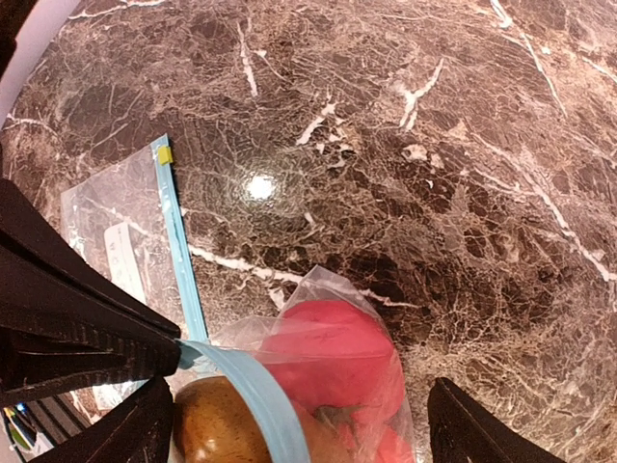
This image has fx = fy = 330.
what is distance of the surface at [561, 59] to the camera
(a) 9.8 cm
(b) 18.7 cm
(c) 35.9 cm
b
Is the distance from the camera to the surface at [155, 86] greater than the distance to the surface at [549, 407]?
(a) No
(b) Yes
b
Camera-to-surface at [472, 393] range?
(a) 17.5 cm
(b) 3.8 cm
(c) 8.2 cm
a
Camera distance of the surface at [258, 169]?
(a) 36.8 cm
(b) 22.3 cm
b
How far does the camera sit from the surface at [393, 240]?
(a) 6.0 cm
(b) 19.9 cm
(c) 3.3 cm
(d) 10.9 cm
b
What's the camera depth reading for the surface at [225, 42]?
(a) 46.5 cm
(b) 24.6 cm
b
